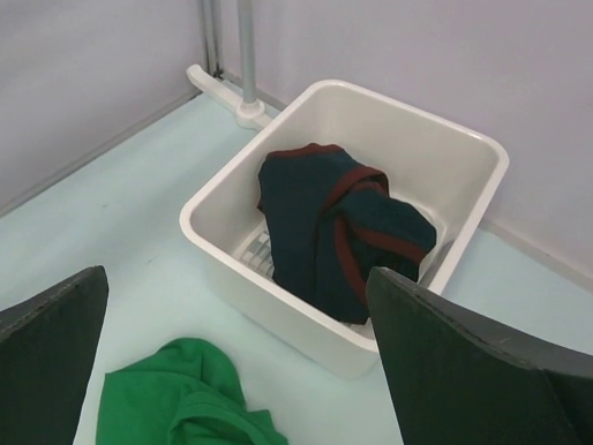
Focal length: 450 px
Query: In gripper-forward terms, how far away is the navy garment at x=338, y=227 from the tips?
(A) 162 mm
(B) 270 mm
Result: (B) 270 mm
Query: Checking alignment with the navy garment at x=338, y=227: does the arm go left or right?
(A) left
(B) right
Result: (B) right
